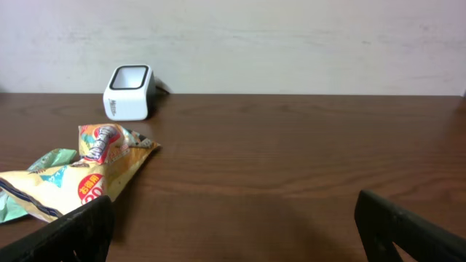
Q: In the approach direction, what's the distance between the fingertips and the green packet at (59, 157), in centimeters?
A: around 22.3 cm
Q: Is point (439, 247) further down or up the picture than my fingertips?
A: down
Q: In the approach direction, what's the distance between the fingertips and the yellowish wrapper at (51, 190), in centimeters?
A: around 10.9 cm
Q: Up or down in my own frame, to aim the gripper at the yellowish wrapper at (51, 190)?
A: down
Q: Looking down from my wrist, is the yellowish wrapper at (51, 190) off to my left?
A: yes
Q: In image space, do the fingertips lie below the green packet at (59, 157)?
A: yes
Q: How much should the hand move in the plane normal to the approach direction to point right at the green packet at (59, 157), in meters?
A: left 0.254 m, then down 0.109 m
